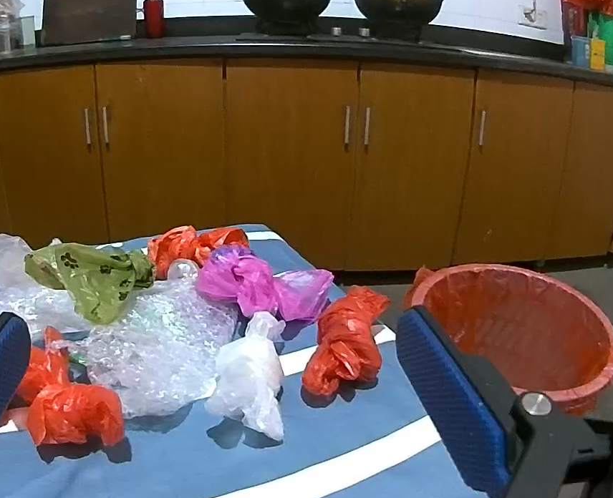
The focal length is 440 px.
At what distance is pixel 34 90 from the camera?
1.08m

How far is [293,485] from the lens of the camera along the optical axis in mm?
286

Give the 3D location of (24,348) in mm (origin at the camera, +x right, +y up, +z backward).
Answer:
(-73, -29, -98)

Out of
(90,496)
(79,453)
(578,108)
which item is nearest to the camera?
(90,496)

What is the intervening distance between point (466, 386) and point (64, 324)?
0.40 metres

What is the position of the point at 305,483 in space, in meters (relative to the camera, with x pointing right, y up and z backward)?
(0.007, -0.170, -0.289)

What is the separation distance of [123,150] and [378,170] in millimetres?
761

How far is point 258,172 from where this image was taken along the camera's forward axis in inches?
49.75

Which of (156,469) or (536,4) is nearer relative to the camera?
(156,469)

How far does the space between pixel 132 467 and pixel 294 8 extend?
132.3 cm

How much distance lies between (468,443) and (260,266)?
37.2cm

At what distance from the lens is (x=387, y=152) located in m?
1.27

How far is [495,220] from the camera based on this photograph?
1.42m

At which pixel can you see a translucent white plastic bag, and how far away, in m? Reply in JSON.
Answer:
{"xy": [248, 376], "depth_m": 0.333}

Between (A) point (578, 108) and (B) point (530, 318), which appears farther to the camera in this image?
(A) point (578, 108)

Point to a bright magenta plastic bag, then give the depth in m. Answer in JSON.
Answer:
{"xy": [259, 284], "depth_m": 0.433}

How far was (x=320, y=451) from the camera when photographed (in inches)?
12.45

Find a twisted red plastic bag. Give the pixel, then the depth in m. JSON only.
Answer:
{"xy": [343, 339], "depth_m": 0.375}

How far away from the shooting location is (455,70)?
1.18m

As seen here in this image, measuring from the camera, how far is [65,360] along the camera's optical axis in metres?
0.32
